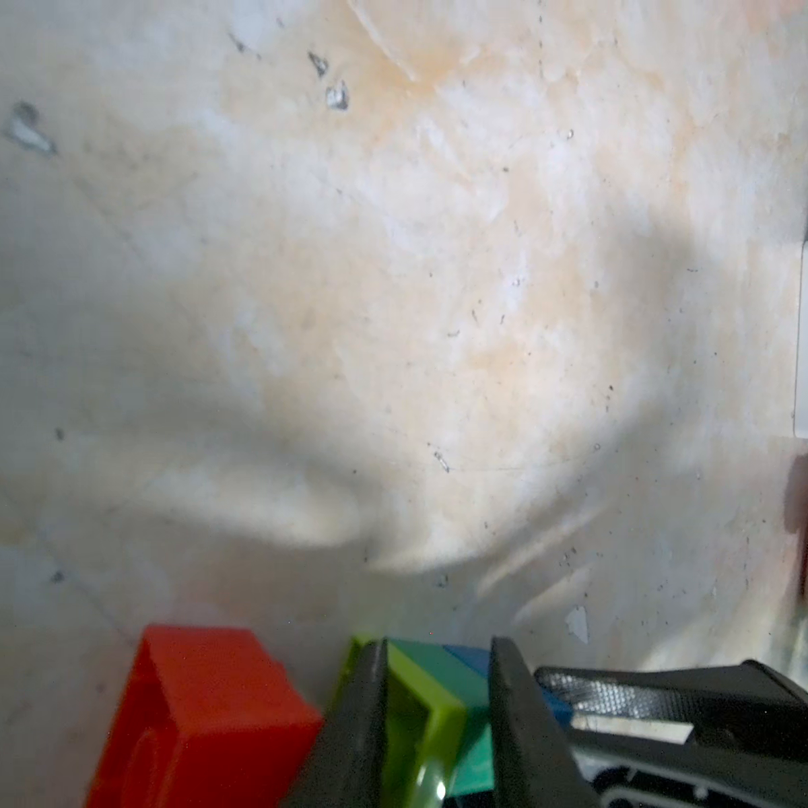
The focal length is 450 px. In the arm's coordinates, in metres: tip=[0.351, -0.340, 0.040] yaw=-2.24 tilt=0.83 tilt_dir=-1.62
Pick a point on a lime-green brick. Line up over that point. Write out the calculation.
Lime-green brick: pixel (435, 706)
Where the gripper would land: (416, 643)
Error right in the image ≈ -0.007 m, after correcting for the viewing angle (in raw pixels, the point is right of the landing spot)
Error up in the image ≈ -0.003 m
Image right, in the arm's axes = (cos(yaw), sin(yaw)) = (cos(-2.24), sin(-2.24)) = (-0.620, -0.784)
Image up, in the arm's axes = (-sin(yaw), cos(yaw)) = (0.784, -0.620)
Move = error right · image right + error up · image up = -0.007 · (-0.620, -0.784) + (-0.003) · (0.784, -0.620) = (0.002, 0.007) m
New position = tip + move = (0.351, -0.340) + (0.002, 0.007) = (0.353, -0.333) m
Distance to move = √(0.002² + 0.007²) = 0.007 m
Lined up before the move (within 0.02 m)? 0.007 < 0.02, so yes
